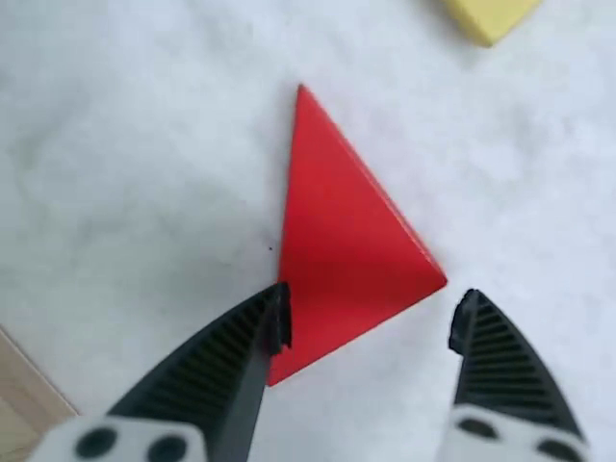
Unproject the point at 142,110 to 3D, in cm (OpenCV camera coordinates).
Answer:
(-4.2, -3.0, 11.6)

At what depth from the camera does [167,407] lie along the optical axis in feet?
0.271

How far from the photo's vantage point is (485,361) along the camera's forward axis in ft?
0.305

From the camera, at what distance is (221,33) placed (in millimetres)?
106

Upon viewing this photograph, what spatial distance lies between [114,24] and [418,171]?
8.5 cm

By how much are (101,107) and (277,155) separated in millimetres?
48

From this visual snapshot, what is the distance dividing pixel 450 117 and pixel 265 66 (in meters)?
0.048

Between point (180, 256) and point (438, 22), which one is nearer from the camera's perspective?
point (438, 22)

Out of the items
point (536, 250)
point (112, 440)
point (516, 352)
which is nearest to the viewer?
point (112, 440)

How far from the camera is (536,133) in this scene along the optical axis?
110 millimetres

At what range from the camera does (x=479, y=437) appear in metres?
0.072

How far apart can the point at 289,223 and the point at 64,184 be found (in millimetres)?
68

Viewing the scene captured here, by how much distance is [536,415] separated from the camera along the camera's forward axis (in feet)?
0.255

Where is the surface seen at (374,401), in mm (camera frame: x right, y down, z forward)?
(26, 64, 158)

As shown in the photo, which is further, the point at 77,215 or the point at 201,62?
the point at 77,215

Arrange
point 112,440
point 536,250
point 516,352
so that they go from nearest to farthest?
1. point 112,440
2. point 516,352
3. point 536,250

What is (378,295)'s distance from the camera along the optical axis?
0.124 meters

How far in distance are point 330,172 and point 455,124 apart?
3.4cm

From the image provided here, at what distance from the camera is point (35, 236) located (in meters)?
0.138

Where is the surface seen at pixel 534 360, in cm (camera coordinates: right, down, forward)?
(4.9, 2.8, 9.2)

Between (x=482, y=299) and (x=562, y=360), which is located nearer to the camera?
(x=482, y=299)

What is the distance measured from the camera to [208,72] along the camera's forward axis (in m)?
0.110
